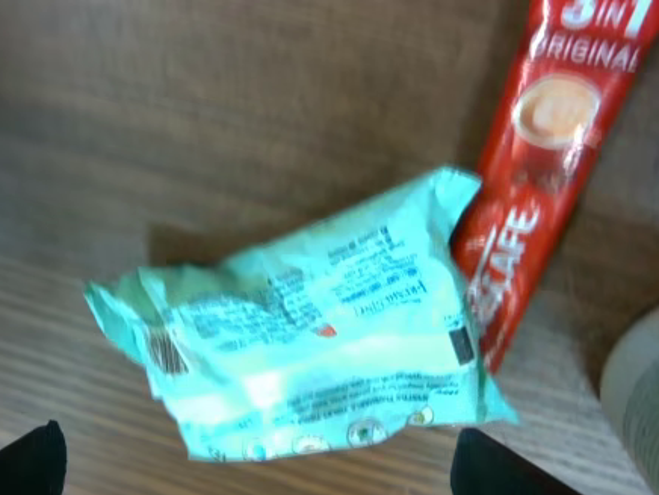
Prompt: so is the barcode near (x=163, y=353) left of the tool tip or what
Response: Yes.

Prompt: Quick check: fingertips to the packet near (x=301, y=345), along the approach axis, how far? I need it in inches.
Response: 1.9 inches.

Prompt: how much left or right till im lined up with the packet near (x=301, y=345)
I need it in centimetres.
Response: 1.2 centimetres right.

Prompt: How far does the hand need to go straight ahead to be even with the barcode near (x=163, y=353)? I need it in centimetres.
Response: 5.2 centimetres.

